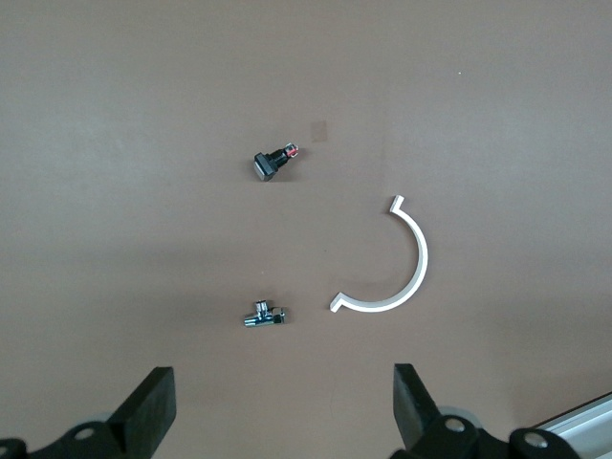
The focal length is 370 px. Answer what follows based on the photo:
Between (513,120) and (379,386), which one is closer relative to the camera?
(513,120)

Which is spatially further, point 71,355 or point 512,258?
point 71,355

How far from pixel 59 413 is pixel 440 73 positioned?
0.790m

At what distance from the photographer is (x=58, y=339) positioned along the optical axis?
583 millimetres

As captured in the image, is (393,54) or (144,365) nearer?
(393,54)

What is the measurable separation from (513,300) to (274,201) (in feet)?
1.273

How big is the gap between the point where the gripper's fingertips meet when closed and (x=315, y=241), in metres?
0.394

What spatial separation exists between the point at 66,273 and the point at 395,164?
1.735ft

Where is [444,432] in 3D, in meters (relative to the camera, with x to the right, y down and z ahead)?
(0.037, 0.055, 0.101)

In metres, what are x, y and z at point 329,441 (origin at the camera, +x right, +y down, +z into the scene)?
(0.033, 0.331, 0.587)

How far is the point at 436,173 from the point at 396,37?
20.0 centimetres

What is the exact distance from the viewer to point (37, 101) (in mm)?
545

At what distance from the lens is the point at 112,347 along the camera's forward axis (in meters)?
0.582

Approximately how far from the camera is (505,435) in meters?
0.576

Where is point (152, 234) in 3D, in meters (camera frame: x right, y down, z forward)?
(-0.238, 0.002, 0.561)

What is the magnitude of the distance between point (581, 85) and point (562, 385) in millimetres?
445

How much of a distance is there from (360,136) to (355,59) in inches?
4.21

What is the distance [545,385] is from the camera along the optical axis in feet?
1.855

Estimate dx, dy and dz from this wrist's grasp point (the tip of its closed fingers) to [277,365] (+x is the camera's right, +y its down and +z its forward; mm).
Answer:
(-38, 144, 412)

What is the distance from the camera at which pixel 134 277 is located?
1.866ft

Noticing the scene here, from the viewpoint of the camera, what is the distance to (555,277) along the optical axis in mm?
547

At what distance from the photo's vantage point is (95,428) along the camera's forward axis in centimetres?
10.6

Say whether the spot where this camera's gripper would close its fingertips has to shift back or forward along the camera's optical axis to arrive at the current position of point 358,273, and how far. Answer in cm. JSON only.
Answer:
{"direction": "forward", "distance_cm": 39.3}

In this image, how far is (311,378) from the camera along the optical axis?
57.7 centimetres

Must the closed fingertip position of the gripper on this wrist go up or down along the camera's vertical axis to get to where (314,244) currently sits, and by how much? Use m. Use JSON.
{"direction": "up", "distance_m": 0.046}
